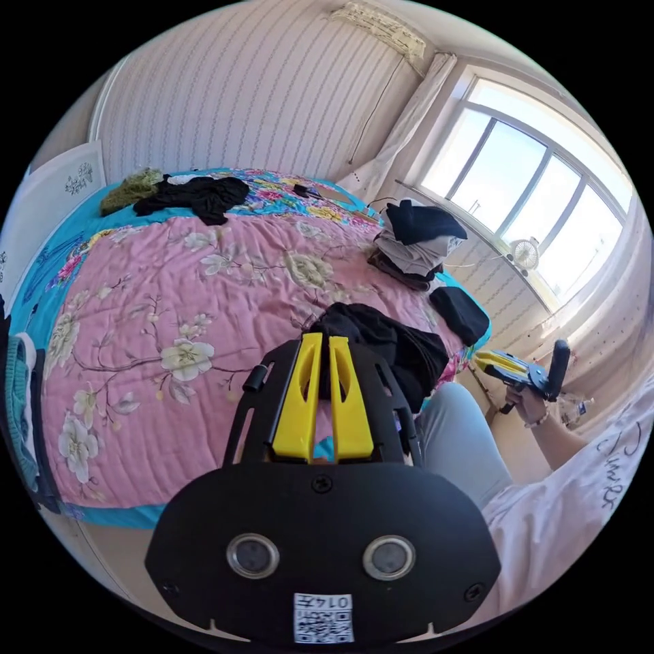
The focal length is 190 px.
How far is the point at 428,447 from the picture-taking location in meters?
0.423

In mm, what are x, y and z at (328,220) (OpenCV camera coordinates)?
(-7, -609, 920)

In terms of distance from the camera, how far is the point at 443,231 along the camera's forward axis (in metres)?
0.551

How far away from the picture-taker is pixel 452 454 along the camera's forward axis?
34.9 centimetres

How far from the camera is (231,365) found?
32.0 cm

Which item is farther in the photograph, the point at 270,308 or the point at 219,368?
the point at 270,308

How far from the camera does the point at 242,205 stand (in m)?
0.751

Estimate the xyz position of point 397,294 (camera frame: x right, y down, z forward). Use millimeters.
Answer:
(243, -144, 659)

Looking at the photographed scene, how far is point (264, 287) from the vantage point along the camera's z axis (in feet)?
1.577

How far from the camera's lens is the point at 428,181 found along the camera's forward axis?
1.544 m

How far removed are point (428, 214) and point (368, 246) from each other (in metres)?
0.314

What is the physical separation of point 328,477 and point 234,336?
14.37 inches

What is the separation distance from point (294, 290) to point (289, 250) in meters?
0.200

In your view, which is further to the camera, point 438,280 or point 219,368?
point 438,280

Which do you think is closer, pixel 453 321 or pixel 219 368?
pixel 219 368

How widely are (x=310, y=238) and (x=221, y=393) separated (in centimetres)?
63.2

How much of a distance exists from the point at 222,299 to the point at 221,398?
23.4cm

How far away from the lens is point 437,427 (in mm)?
443

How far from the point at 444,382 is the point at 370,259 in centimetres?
55.1

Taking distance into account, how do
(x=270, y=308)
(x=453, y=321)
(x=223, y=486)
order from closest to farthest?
(x=223, y=486) → (x=270, y=308) → (x=453, y=321)

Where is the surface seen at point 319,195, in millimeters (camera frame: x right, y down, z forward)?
(-75, -1020, 1197)

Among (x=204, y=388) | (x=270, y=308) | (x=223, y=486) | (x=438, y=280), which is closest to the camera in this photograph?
(x=223, y=486)

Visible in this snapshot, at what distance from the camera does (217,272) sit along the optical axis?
447mm
